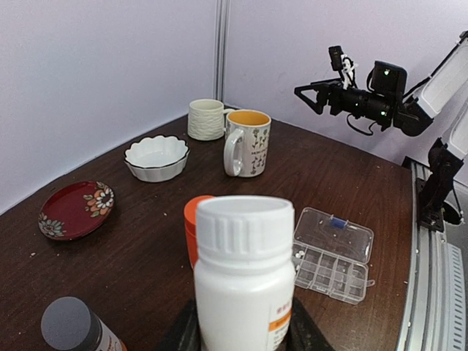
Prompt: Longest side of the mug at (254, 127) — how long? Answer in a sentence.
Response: It measures roughly 14.0 cm.

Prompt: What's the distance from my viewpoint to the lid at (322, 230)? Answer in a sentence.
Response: The camera is 40.0 cm from the lid at (322, 230).

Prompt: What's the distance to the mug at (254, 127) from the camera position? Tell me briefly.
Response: Close to 43.5 cm.

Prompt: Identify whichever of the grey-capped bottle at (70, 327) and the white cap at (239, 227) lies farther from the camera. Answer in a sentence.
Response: The grey-capped bottle is farther.

